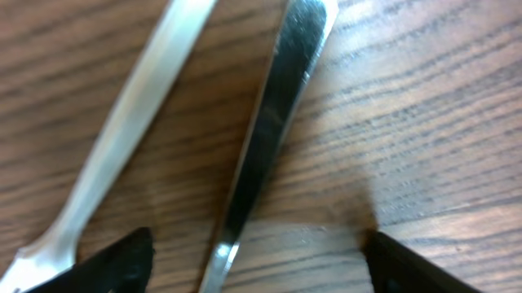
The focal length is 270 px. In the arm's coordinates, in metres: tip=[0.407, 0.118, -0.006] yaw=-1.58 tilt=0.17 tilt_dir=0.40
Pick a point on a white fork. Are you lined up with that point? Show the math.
White fork: at (44, 259)
Spot straight below the gripper: (259, 235)
Offset right in the picture ~ -0.083 m
Offset up in the picture ~ -0.012 m
Picture right, in the arm's axes = (cos(yaw), sin(yaw)) = (cos(-1.58), sin(-1.58)) = (-0.009, -1.000)
Picture up, in the arm's axes = (-sin(yaw), cos(yaw)) = (1.000, -0.009)
Move = offset right * picture right + offset up * picture up = -0.083 * (-0.009, -1.000) + (-0.012) * (1.000, -0.009) = (-0.011, 0.083) m
Goal = tip + move = (0.407, 0.118) + (-0.011, 0.083) = (0.396, 0.201) m
Length of the move = sqrt((-0.011)**2 + 0.083**2) = 0.084 m
Lined up (within 0.02 m)? 0.084 >= 0.02, so no
